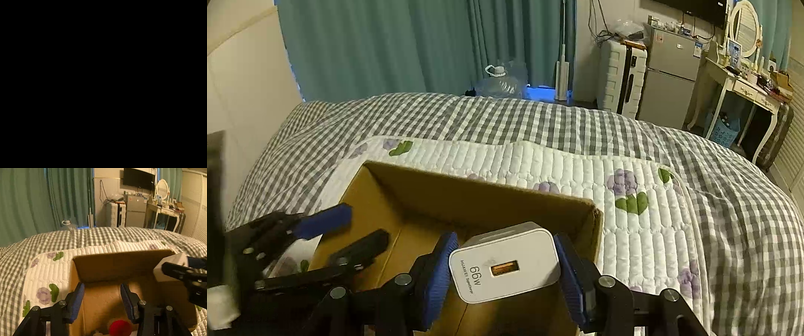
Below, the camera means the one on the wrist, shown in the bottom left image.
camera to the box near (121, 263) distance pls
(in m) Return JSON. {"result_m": 0.181}
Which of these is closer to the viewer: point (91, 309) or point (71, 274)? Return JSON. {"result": "point (71, 274)"}
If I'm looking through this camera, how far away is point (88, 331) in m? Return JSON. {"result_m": 0.148}
